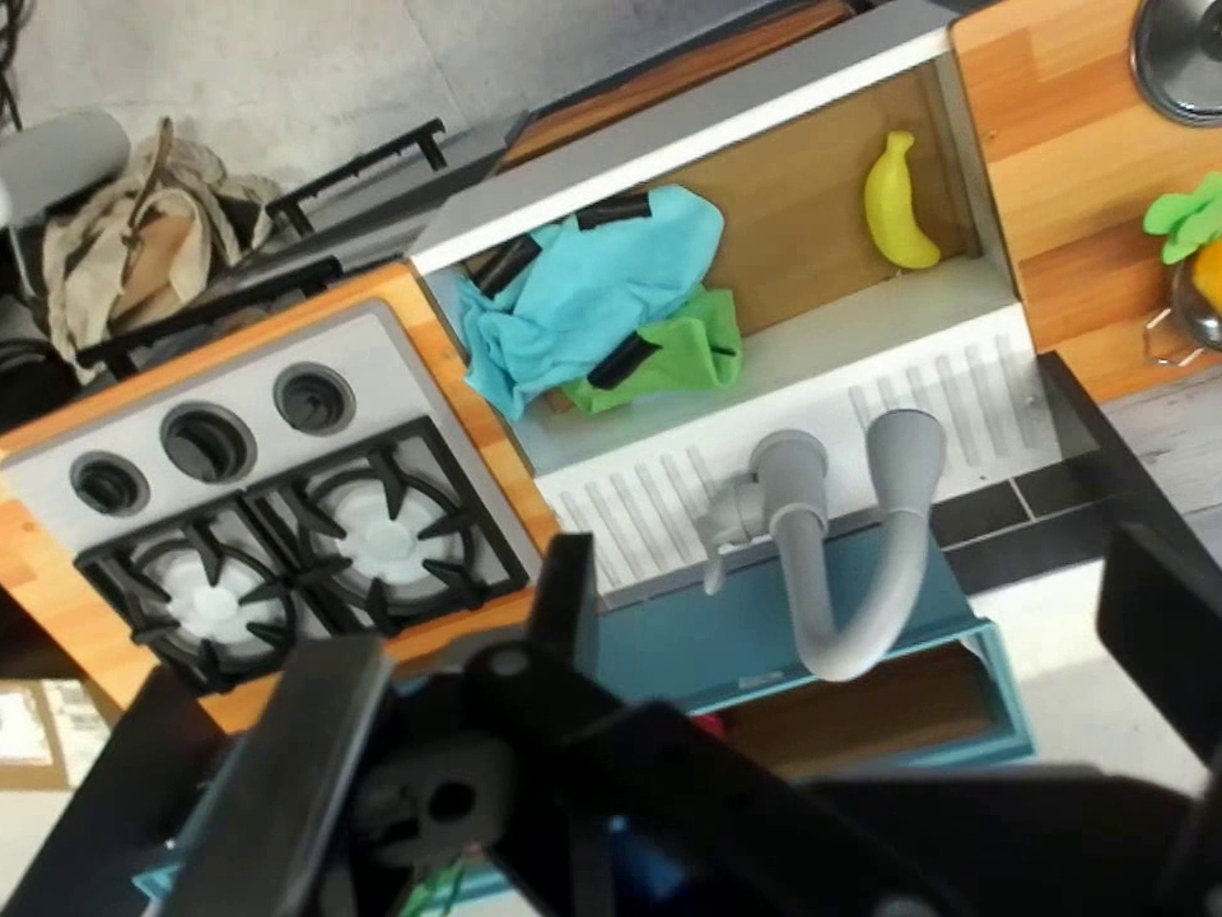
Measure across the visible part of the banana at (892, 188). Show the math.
Actual size ≈ 8.2 cm
Edges: (882, 144), (911, 270)
Size in pixels = √((911 − 882)² + (270 − 144)²) = 129 px
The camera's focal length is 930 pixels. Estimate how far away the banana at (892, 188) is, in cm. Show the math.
Depth = focal length × actual size / size in pixels = 930 × 8.2 / 129 = 59.1 cm
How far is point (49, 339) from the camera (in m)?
1.13
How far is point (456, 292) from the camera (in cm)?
60.4
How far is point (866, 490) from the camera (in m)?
0.62
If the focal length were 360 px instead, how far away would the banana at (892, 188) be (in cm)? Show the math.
Depth = focal length × actual size / size in pixels = 360 × 8.2 / 129 = 22.9 cm
